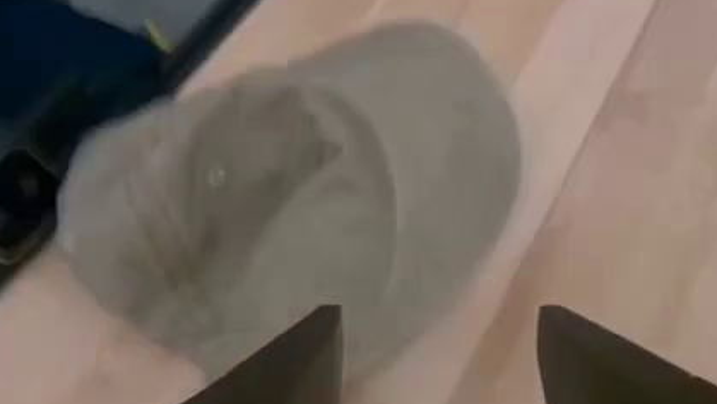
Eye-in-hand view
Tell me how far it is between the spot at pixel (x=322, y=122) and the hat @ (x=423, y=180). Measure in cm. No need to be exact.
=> 5 cm
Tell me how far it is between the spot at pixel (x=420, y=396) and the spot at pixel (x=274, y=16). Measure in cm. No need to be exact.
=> 21 cm
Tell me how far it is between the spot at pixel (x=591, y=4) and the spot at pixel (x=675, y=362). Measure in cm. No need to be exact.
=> 20 cm
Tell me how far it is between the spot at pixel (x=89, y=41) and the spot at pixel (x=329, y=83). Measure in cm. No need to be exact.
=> 16 cm
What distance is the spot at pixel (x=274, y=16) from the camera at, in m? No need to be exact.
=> 0.31 m
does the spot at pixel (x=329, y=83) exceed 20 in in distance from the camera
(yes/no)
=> no
